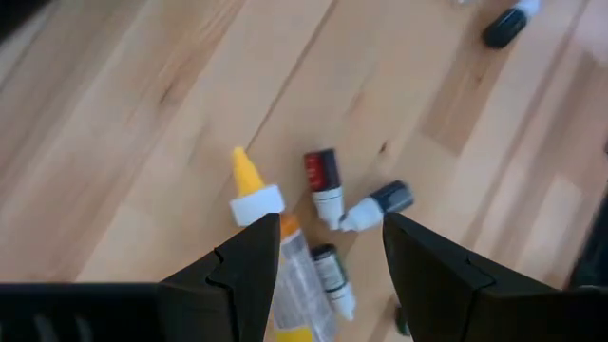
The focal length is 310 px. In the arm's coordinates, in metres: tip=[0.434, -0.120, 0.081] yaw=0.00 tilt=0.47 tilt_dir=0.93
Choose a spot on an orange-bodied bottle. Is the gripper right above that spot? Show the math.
Orange-bodied bottle: pixel (302, 313)
Going straight down, the gripper lands at: (293, 211)
Gap right in the image ~ 0.003 m
Gap up in the image ~ -0.053 m
Image right, in the arm's axes = (cos(yaw), sin(yaw)) = (cos(0.00), sin(0.00)) = (1.000, 0.000)
Image up, in the arm's axes = (-sin(yaw), cos(yaw)) = (0.000, 1.000)
Move = gap right * image right + gap up * image up = 0.003 * (1.000, 0.000) + (-0.053) * (0.000, 1.000) = (0.003, -0.053) m
New position = tip + move = (0.434, -0.120) + (0.003, -0.053) = (0.437, -0.173) m
Length of the move = sqrt(0.003**2 + (-0.053)**2) = 0.053 m
Lined up (within 0.02 m)? 0.053 >= 0.02, so no
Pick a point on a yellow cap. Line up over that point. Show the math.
Yellow cap: pixel (250, 183)
Going straight down, the gripper lands at: (293, 211)
Gap right in the image ~ -0.023 m
Gap up in the image ~ 0.015 m
Image right, in the arm's axes = (cos(yaw), sin(yaw)) = (cos(0.00), sin(0.00)) = (1.000, 0.000)
Image up, in the arm's axes = (-sin(yaw), cos(yaw)) = (0.000, 1.000)
Move = gap right * image right + gap up * image up = -0.023 * (1.000, 0.000) + 0.015 * (0.000, 1.000) = (-0.023, 0.015) m
New position = tip + move = (0.434, -0.120) + (-0.023, 0.015) = (0.411, -0.105) m
Length of the move = sqrt((-0.023)**2 + 0.015**2) = 0.027 m
Lined up before moving (within 0.02 m)? 0.027 >= 0.02, so no
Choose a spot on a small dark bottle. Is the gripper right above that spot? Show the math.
Small dark bottle: pixel (503, 29)
Going straight down, the gripper lands at: (293, 211)
Gap right in the image ~ 0.151 m
Gap up in the image ~ 0.121 m
Image right, in the arm's axes = (cos(yaw), sin(yaw)) = (cos(0.00), sin(0.00)) = (1.000, 0.000)
Image up, in the arm's axes = (-sin(yaw), cos(yaw)) = (0.000, 1.000)
Move = gap right * image right + gap up * image up = 0.151 * (1.000, 0.000) + 0.121 * (0.000, 1.000) = (0.151, 0.121) m
New position = tip + move = (0.434, -0.120) + (0.151, 0.121) = (0.585, 0.001) m
Length of the move = sqrt(0.151**2 + 0.121**2) = 0.193 m
Lined up (within 0.02 m)? 0.193 >= 0.02, so no
